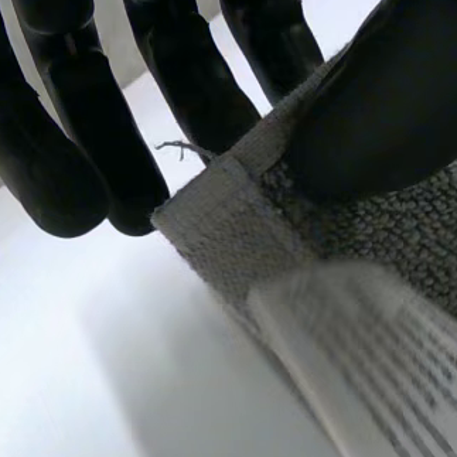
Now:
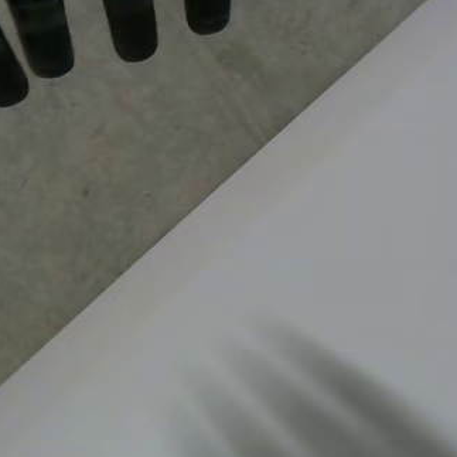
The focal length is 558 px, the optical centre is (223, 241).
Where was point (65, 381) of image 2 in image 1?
out of view
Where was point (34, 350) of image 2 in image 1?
out of view
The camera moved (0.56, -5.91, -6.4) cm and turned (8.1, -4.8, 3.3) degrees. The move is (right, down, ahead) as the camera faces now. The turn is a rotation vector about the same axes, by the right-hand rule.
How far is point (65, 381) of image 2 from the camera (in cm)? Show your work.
Same point in image 1: out of view, so can't triangulate
Depth ≈ 50.2 cm
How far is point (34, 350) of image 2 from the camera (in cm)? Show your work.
Same point in image 1: out of view, so can't triangulate
Depth ≈ 63.2 cm
